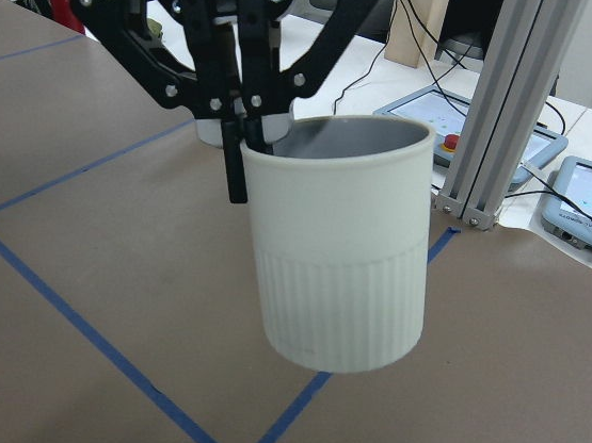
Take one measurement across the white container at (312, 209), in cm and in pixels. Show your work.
Real span ≈ 8.8 cm
Edges: (254, 244), (427, 244)
Span in the image = 427 - 254 = 173 px
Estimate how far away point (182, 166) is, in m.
0.636
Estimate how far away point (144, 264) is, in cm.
49.7
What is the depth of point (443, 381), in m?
0.410
